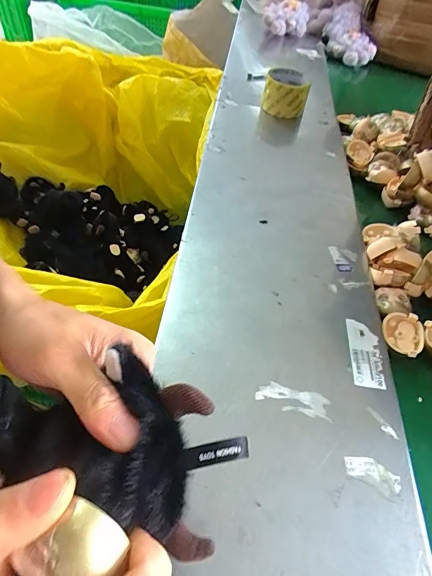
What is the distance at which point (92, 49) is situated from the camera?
1040mm

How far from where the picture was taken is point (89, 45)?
41.28 inches

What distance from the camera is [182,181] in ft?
3.063

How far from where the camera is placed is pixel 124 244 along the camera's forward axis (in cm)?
83.7

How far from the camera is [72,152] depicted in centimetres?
96.0

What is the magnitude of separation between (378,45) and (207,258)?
0.883m

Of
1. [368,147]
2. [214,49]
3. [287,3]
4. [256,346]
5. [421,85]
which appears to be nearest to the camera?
[256,346]

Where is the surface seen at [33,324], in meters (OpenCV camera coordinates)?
(-0.098, 0.019, 0.201)

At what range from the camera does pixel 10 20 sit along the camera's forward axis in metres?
2.010

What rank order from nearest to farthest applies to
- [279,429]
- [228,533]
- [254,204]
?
[228,533]
[279,429]
[254,204]

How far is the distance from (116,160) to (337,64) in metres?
0.626

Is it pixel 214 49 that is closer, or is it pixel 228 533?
pixel 228 533

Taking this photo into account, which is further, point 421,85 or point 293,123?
point 421,85

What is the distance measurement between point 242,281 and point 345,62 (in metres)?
0.836

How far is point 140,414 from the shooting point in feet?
0.581

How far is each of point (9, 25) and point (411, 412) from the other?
8.677ft

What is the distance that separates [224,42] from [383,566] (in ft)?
4.525

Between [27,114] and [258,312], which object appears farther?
[27,114]

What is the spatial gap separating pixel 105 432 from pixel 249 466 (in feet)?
0.581

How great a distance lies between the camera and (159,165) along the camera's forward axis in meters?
0.920

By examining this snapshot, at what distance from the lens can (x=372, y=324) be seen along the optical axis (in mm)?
414

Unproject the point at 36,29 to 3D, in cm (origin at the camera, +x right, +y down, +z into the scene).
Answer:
(-50.2, -72.3, 104.7)

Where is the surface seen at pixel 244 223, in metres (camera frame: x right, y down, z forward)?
(0.038, -0.088, 0.510)
